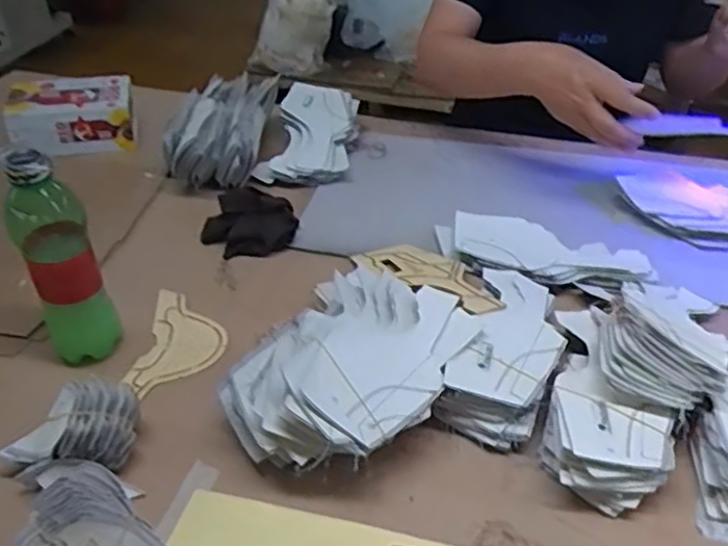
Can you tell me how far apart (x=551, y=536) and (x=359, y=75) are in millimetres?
1939

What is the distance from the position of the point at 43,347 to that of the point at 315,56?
5.694ft

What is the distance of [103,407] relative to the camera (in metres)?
0.541

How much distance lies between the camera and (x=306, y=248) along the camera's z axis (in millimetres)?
797

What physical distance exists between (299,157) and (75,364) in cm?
36.6

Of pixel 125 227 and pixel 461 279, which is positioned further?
pixel 125 227

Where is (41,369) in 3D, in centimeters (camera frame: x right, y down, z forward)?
(-29.3, 8.8, 64.9)

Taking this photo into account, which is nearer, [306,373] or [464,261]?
[306,373]

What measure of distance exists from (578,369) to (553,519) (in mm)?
128

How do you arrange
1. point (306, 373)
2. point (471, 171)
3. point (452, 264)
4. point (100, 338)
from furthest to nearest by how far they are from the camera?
1. point (471, 171)
2. point (452, 264)
3. point (100, 338)
4. point (306, 373)

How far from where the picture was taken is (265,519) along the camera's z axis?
52.2 centimetres

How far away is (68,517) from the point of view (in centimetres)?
48.5

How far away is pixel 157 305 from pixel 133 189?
0.197 meters

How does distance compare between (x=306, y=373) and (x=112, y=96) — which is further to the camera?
(x=112, y=96)

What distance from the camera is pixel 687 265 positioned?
0.755 metres

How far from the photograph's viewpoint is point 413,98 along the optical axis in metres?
2.177

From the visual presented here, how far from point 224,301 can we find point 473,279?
260 millimetres

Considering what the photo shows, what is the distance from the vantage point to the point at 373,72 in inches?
87.80

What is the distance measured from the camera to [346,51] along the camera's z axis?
93.14 inches

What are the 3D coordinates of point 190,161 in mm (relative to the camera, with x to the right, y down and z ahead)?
(-199, -128, 816)

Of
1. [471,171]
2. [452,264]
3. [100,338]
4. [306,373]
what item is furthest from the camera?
[471,171]

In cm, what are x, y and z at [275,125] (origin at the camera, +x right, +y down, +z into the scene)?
(-12.2, -20.4, 97.6)

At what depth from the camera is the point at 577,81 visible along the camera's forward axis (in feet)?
2.441
